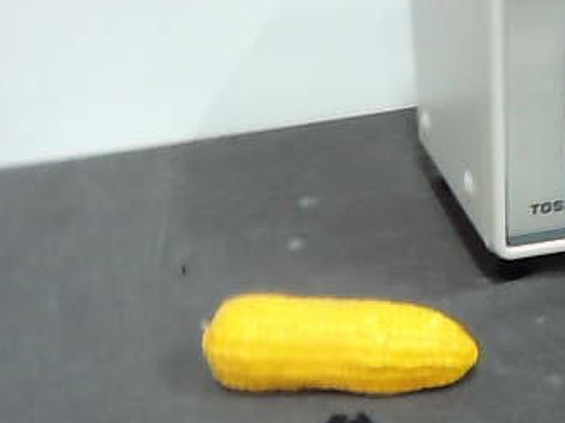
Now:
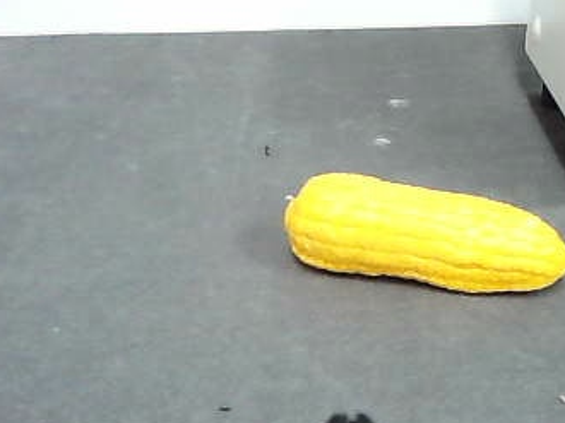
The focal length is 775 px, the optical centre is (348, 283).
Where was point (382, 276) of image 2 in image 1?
[302, 390]
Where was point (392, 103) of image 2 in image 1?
[303, 204]
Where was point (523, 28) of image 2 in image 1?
[417, 116]
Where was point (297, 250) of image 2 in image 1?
[217, 376]
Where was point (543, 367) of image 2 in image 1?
out of view
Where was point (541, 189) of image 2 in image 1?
[448, 275]
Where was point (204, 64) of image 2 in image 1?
[118, 185]
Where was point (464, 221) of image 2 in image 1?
[371, 328]
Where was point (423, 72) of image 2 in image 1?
[330, 169]
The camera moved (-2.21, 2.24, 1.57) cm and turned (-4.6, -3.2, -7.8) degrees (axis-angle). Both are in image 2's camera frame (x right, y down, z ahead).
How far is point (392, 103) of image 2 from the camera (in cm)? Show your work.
In image 1: (303, 204)
Lens distortion: small
Corrected for the turn = (303, 204) rotated by (4.6, 3.2, 7.8) degrees = (361, 138)
Parallax in y = 138 - 103 = 35 px
Pixels from centre = 138 - 283 = -145 px
Depth = (focal length * move down - pixels from centre * move ahead) / parallax = (775 * 2.24 - (-145) * 1.57) / 35 = (1736 - (-227.65)) / 35 = 1963.65 / 35 = 56.1 cm
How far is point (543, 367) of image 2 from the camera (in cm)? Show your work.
In image 1: out of view, so can't triangulate
Depth by eye ≈ 32.0 cm
